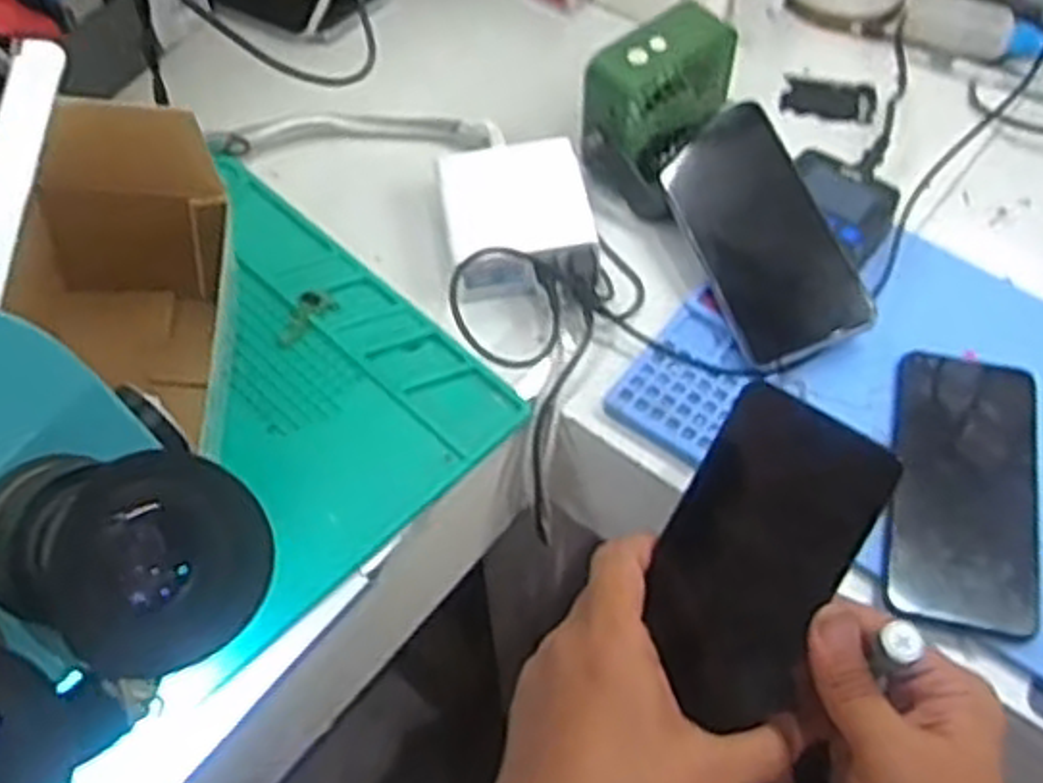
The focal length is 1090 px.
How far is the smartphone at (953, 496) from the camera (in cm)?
57.0
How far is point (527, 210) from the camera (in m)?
0.641
